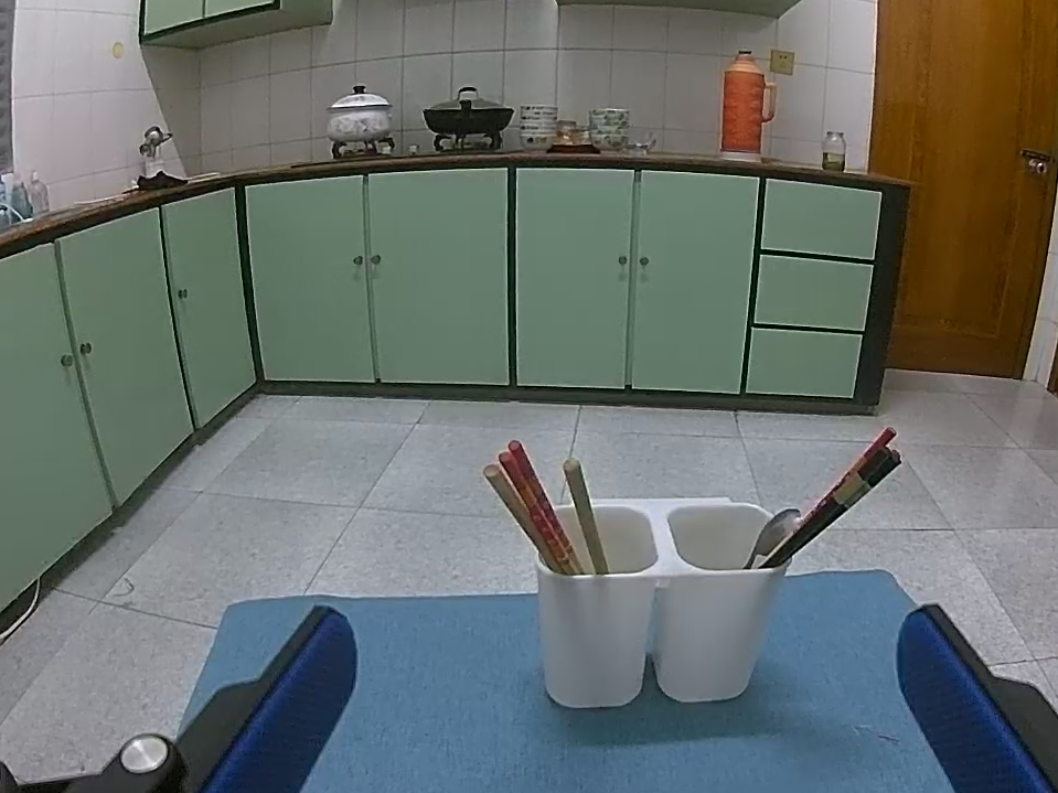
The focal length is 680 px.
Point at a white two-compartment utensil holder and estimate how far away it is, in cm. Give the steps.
Position in the image: (658, 556)
Edge pixels: (540, 606), (775, 595)
Size in the image = sqrt((775 - 540)^2 + (606 - 595)^2) = 235 px
True size: about 13.9 cm
Distance = focal length * true size / size in the image = 680 * 13.9 / 235 = 40.2 cm
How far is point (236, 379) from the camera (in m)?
1.985
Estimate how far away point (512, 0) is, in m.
2.093
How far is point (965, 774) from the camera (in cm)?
8.3
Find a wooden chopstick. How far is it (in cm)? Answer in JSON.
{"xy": [492, 471], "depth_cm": 29.7}
